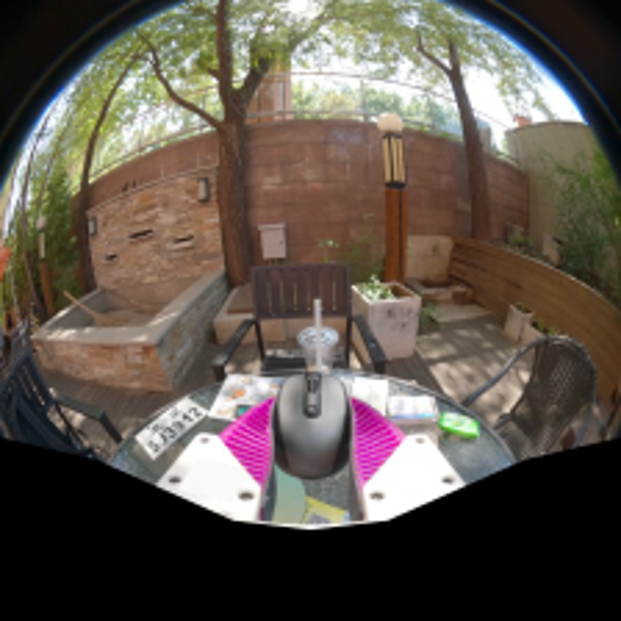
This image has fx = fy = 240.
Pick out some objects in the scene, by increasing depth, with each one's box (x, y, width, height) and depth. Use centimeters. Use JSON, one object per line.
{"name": "green plastic packet", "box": [438, 413, 42, 25], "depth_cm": 35.8}
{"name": "white license plate", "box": [136, 396, 72, 64], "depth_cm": 44.5}
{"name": "clear plastic cup", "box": [297, 327, 41, 47], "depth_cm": 52.7}
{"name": "dark wooden armchair", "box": [211, 263, 174, 117], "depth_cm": 117.8}
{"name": "lamp post", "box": [377, 114, 31, 169], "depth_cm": 161.8}
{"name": "white square planter", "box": [352, 283, 69, 80], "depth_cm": 170.8}
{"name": "gray electrical box", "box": [258, 225, 28, 36], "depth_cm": 300.4}

